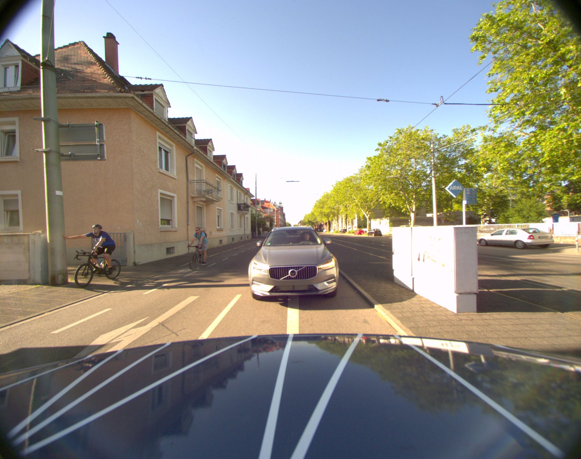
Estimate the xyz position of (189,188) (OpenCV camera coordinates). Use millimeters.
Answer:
(-7176, -3012, 14322)

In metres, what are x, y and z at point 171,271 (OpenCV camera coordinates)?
(-5.33, 1.76, 9.06)

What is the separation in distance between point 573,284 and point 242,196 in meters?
28.6

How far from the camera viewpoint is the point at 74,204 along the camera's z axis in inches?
361

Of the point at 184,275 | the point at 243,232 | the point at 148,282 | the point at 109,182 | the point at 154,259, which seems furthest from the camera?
the point at 243,232

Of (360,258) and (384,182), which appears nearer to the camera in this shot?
(360,258)

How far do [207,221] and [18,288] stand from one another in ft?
38.8

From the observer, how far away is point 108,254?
21.5 feet

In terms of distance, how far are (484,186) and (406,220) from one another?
16.4m

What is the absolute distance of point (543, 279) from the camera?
5.67 metres

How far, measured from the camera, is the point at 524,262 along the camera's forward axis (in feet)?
26.5

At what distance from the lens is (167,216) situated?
12075mm

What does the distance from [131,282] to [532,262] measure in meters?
15.4

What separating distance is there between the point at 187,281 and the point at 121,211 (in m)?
5.17

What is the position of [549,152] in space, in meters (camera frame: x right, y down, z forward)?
(14.62, -4.48, 11.59)

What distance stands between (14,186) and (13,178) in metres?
0.34

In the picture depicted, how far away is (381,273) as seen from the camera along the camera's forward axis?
6837mm

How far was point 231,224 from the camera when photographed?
24199 mm

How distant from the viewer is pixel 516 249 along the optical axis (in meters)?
14.2

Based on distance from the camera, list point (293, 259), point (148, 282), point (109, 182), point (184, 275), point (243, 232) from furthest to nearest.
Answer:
point (243, 232) > point (109, 182) > point (184, 275) > point (148, 282) > point (293, 259)

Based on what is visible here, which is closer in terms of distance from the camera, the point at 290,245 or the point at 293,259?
the point at 293,259

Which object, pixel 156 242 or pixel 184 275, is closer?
pixel 184 275

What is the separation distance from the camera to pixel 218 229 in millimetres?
19517
